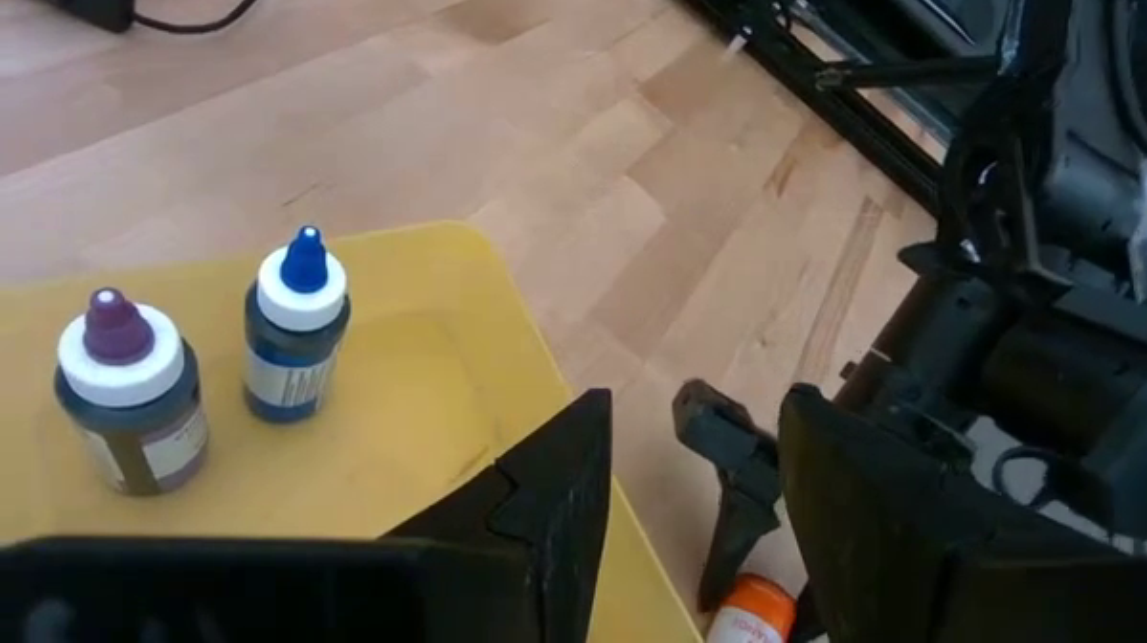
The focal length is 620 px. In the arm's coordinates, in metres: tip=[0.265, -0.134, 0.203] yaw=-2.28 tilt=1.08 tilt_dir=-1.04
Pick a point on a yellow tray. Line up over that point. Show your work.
Yellow tray: at (449, 385)
Spot straight below the gripper: (375, 609)
Offset right in the image ≈ 0.012 m
Offset up in the image ≈ 0.107 m
Image right, in the arm's axes = (cos(yaw), sin(yaw)) = (cos(-2.28), sin(-2.28)) = (-0.651, -0.759)
Image up, in the arm's axes = (-sin(yaw), cos(yaw)) = (0.759, -0.651)
Move = offset right × image right + offset up × image up = 0.012 × (-0.651, -0.759) + 0.107 × (0.759, -0.651) = (0.073, -0.079) m
Target = tip + move = (0.265, -0.134) + (0.073, -0.079) = (0.338, -0.213) m
Distance to move = √(0.073² + (-0.079)²) = 0.108 m
Lined up already (within 0.02 m)? 0.108 ≥ 0.02, so no
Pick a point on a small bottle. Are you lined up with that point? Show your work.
Small bottle: at (299, 289)
Spot straight below the gripper: (375, 609)
Offset right in the image ≈ -0.067 m
Offset up in the image ≈ 0.076 m
Image right, in the arm's axes = (cos(yaw), sin(yaw)) = (cos(-2.28), sin(-2.28)) = (-0.651, -0.759)
Image up, in the arm's axes = (-sin(yaw), cos(yaw)) = (0.759, -0.651)
Move = offset right × image right + offset up × image up = -0.067 × (-0.651, -0.759) + 0.076 × (0.759, -0.651) = (0.101, 0.001) m
Target = tip + move = (0.265, -0.134) + (0.101, 0.001) = (0.366, -0.133) m
Distance to move = √(0.101² + 0.001²) = 0.101 m
Lined up (within 0.02 m)? 0.101 ≥ 0.02, so no
